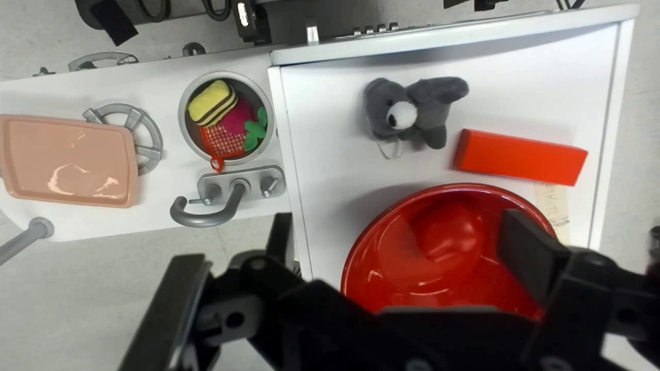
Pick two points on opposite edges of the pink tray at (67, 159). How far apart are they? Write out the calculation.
True size ≈ 14.8 cm
Edge pixels: (64, 203), (72, 120)
Size in the image = sqrt((72 - 64)^2 + (203 - 120)^2) = 83 px
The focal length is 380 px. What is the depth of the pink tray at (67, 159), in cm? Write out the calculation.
Depth = focal length * true size / size in the image = 380 * 14.8 / 83 = 67.8 cm
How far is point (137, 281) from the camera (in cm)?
123.4
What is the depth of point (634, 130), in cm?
112.3
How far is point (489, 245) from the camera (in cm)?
30.1
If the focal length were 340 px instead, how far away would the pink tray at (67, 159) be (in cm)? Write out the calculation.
Depth = focal length * true size / size in the image = 340 * 14.8 / 83 = 60.6 cm
